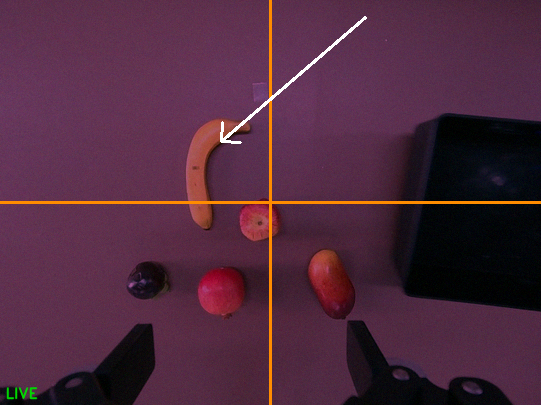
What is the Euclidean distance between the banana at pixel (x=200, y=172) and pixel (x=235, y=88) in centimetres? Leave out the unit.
15.0

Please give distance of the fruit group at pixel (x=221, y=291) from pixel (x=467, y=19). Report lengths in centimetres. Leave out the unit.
57.7

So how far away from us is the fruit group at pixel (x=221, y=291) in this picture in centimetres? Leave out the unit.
52.2

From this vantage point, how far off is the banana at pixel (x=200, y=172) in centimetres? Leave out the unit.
52.6

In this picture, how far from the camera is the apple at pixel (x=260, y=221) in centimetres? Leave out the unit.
50.9

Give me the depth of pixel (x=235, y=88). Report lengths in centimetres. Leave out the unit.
53.4

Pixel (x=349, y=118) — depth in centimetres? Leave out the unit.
53.6

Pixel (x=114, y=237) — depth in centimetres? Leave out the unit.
57.9

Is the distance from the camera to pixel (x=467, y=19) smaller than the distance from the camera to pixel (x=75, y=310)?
yes

